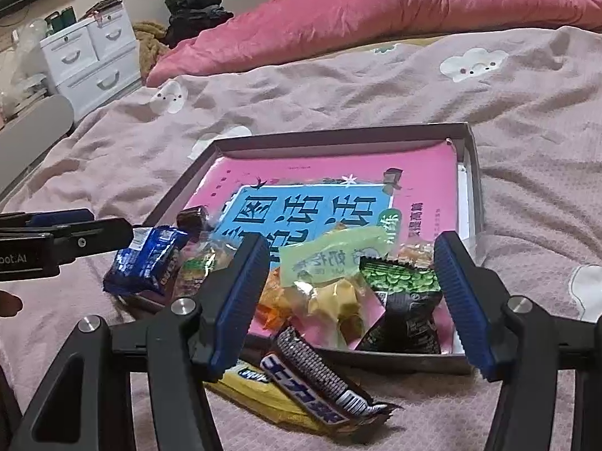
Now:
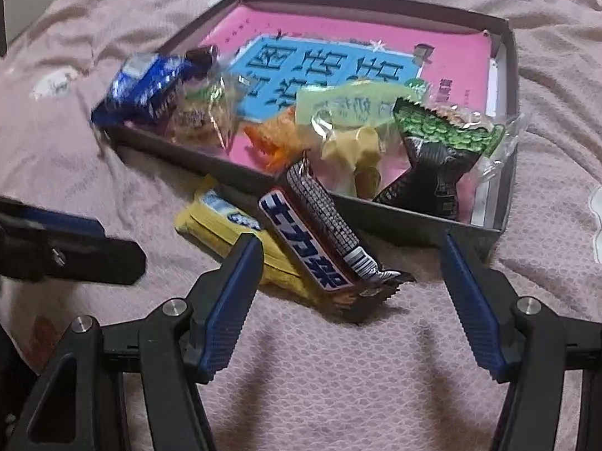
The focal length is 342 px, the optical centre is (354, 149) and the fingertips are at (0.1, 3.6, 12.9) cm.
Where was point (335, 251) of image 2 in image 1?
[328, 397]
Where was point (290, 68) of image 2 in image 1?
[274, 219]
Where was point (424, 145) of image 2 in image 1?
[390, 297]
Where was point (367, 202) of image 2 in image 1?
[351, 350]
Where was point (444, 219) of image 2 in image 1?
[420, 353]
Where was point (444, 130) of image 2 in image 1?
[407, 276]
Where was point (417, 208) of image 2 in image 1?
[395, 349]
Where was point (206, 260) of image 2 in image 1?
[228, 406]
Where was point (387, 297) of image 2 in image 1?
[385, 421]
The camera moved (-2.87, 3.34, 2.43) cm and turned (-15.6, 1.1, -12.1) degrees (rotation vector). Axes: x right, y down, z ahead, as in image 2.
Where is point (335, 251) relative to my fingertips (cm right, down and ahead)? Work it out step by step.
Same point in image 1: (328, 397)
Lens distortion: too large to triangulate
Depth ≈ 13.8 cm
Right of the camera = (x - centre x) · depth / focal length = (335 - 354) · 13.8 / 342 = -0.8 cm
Down from the camera = (y - centre y) · depth / focal length = (251 - 149) · 13.8 / 342 = 4.1 cm
From the fingertips = (right, down, depth) - fingertips = (-0.8, 4.1, 13.8) - (0.1, 3.6, 12.9) = (-0.9, 0.5, 0.9) cm
Would closing now pinch that exact spot? maybe
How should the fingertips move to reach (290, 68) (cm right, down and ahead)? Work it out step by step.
Same point in image 1: (274, 219)
Lens distortion: too large to triangulate
Depth ≈ 28.4 cm
Right of the camera ≈ -5.4 cm
Down from the camera ≈ -7.0 cm
From the fingertips = (right, down, depth) - fingertips = (-5.4, -7.0, 28.4) - (0.1, 3.6, 12.9) = (-5.5, -10.6, 15.5) cm
Would closing now pinch that exact spot? no
